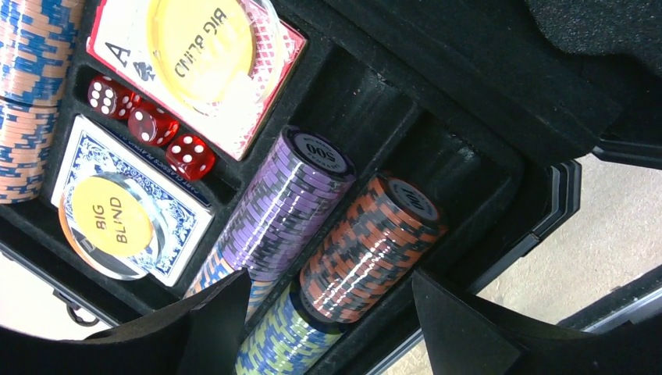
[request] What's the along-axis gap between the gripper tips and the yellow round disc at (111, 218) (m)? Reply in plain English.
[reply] For the fingertips to be even with the yellow round disc at (111, 218), the arm must advance 0.045 m.
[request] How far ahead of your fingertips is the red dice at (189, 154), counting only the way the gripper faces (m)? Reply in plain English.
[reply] Only counting the approach direction, the red dice at (189, 154) is forward of the fingertip plane by 0.056 m.
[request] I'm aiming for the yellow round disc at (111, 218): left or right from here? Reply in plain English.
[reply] Compared with the jaws, the yellow round disc at (111, 218) is off to the left.
